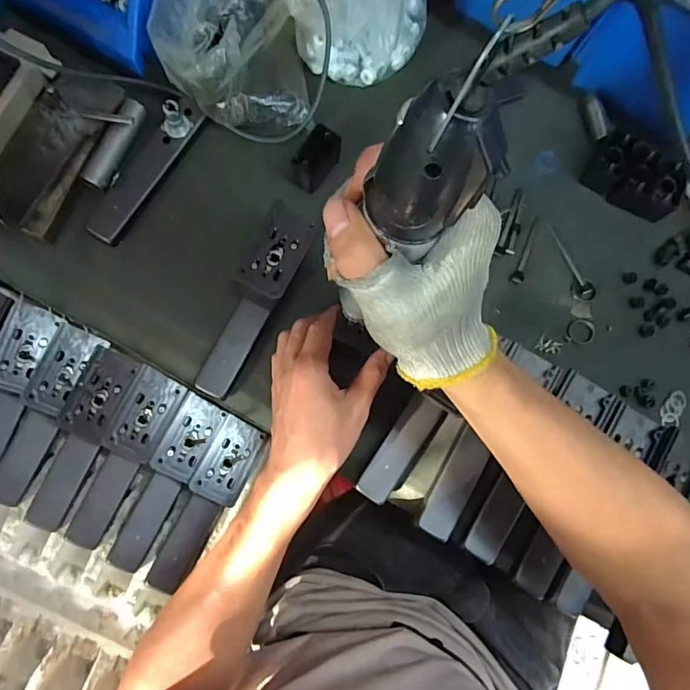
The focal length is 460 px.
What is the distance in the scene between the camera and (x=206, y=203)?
0.47 metres

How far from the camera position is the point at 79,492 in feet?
1.46

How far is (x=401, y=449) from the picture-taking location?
0.42 m

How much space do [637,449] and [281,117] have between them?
0.46m

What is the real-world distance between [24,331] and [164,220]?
175 millimetres

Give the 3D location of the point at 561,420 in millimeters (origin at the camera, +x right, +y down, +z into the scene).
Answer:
(136, 48, 292)

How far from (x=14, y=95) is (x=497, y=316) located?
19.95 inches

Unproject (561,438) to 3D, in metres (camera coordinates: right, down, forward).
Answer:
(0.135, 0.059, 0.288)

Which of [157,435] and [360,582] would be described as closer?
[157,435]

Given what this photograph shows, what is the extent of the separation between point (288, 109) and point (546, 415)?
0.39m

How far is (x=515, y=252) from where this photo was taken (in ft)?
1.57

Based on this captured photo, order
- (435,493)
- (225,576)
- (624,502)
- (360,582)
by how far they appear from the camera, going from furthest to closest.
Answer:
(360,582) → (435,493) → (225,576) → (624,502)

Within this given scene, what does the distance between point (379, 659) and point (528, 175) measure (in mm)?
496

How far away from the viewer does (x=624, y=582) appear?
0.30 m

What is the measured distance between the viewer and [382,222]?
0.21 meters

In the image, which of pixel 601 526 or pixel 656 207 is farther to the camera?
pixel 656 207

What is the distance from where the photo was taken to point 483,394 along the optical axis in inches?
11.07

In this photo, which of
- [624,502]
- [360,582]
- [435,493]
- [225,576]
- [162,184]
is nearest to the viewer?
[624,502]

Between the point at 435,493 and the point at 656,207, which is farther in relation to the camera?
the point at 656,207

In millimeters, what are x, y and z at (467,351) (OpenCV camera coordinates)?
(71, 5, 271)

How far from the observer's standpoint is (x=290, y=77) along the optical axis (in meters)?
0.49

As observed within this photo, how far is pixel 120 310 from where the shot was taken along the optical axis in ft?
1.45

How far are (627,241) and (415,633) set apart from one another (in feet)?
1.48
